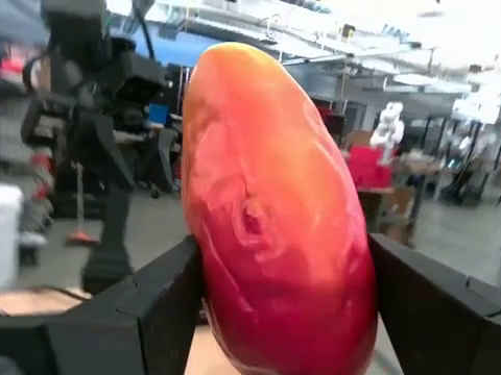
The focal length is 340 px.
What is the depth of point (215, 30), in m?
4.656
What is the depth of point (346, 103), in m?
5.332
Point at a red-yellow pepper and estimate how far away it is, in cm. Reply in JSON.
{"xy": [275, 208], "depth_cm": 8.7}
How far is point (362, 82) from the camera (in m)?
5.248
